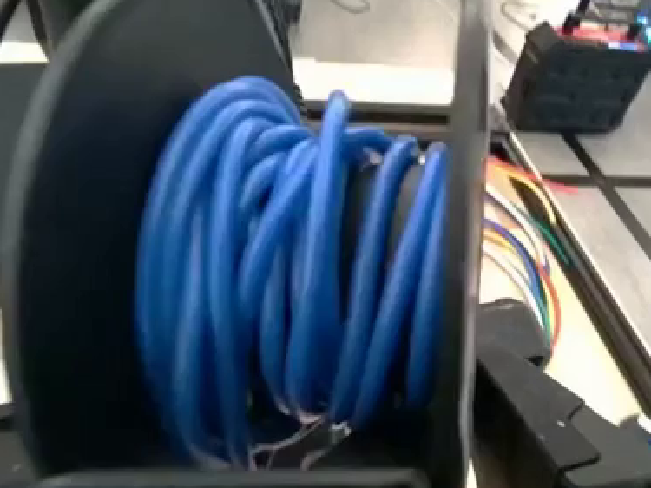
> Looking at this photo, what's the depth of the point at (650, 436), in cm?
37.0
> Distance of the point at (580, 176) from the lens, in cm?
200.6
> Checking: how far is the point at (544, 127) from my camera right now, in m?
2.150
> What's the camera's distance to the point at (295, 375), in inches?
3.0
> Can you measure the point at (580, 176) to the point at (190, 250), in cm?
217.9
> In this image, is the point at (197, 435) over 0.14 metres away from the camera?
No.
